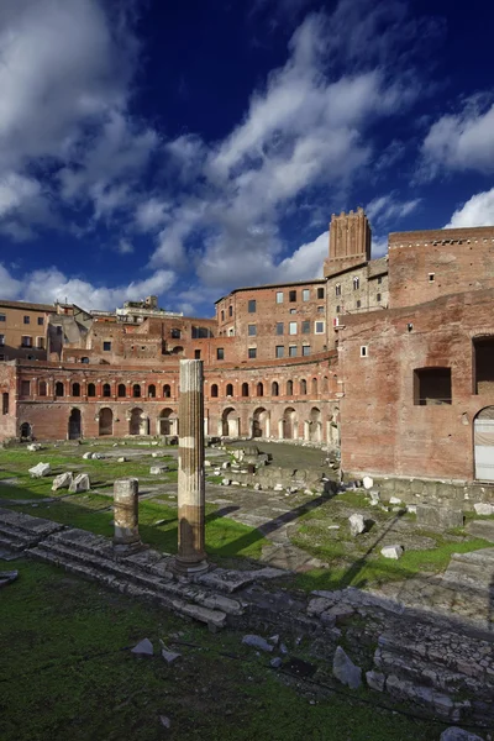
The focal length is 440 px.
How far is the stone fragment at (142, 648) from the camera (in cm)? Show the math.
Opposite edges: (131, 649), (153, 649)
True size ≈ 34.9 cm
Size in pixels = 153 - 131 = 22 px
Distance from the camera = focal length * true size / size in pixels = 440 * 34.9 / 22 = 698.0 cm
